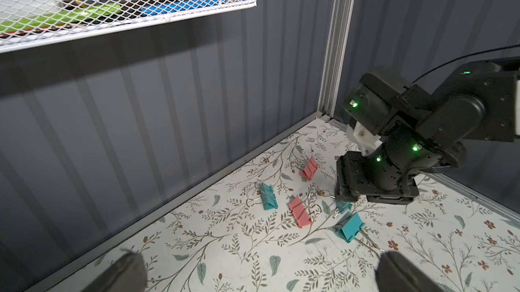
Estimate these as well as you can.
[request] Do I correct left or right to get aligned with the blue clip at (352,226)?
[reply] right
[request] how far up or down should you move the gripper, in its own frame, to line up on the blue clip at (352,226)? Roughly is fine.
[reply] down by 10 inches
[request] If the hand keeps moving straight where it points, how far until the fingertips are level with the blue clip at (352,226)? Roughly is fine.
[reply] ~10 inches
